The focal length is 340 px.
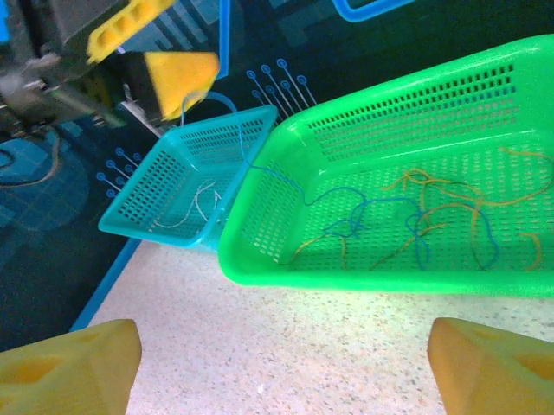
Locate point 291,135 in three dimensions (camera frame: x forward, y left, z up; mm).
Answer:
(488, -19, 109)

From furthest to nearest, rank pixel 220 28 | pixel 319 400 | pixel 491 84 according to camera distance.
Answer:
pixel 220 28 → pixel 491 84 → pixel 319 400

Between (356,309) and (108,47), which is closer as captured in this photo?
(108,47)

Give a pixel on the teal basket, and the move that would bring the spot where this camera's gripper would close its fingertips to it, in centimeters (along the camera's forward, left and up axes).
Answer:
(138, 203), offset (60.4, 28.9, 5.0)

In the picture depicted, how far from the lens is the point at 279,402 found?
1.165 ft

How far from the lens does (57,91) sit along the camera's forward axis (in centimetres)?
18.6

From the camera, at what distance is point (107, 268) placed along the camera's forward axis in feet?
2.52

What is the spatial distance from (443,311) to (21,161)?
753 mm

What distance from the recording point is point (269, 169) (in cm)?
47.6

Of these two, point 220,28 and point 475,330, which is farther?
point 220,28

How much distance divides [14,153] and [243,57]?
0.47 m

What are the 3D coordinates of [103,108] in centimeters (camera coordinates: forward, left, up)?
(22.3, 11.6, 6.8)

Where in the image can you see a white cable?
[196,201]

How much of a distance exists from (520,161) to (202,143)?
0.54 metres

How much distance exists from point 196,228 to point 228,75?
294 millimetres

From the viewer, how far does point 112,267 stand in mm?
755

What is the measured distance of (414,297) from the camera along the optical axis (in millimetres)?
340

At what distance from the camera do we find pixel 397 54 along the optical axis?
18.57 inches

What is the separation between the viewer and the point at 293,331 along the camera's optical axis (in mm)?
396
